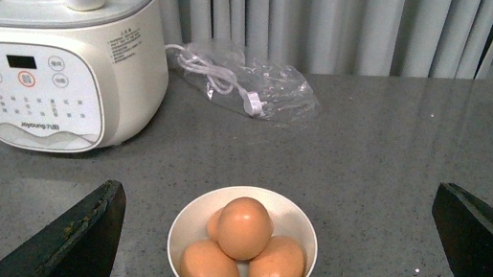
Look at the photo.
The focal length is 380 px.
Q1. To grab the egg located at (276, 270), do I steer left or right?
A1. right

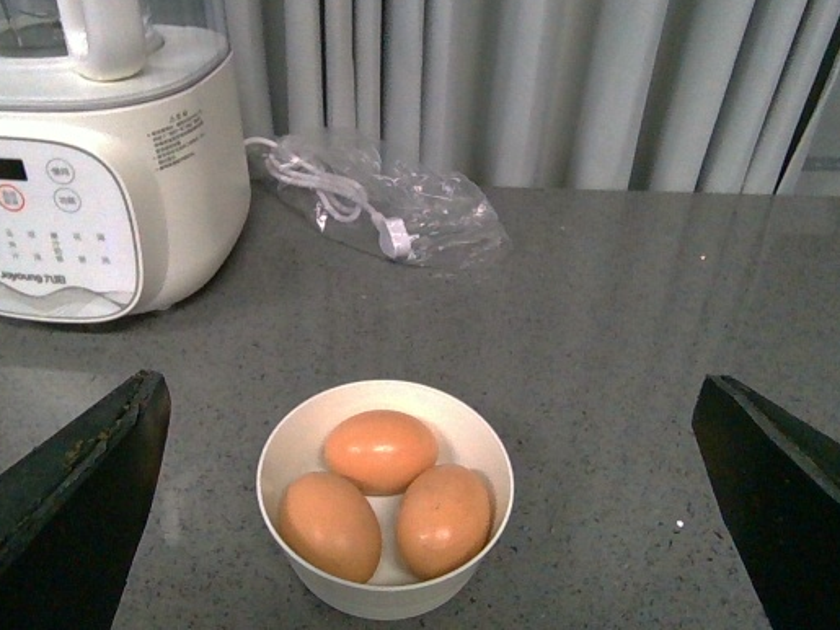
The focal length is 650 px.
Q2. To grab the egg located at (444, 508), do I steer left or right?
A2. right

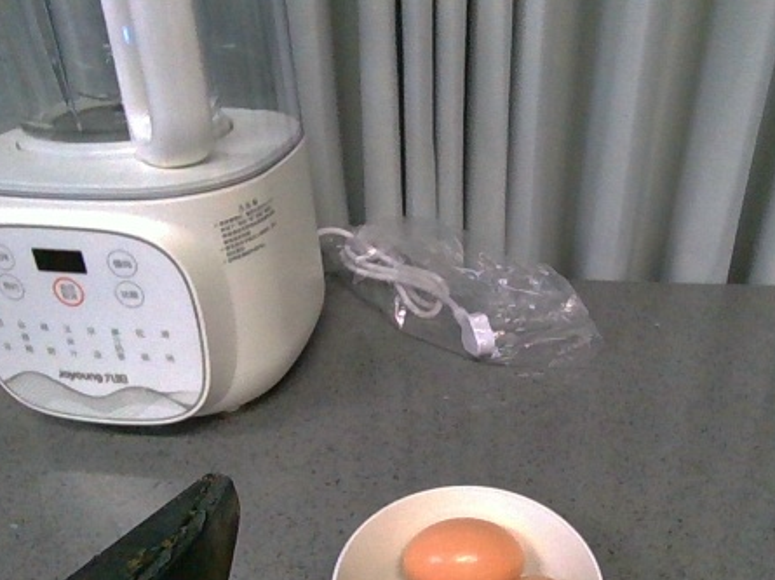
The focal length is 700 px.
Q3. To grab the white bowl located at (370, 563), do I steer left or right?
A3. left

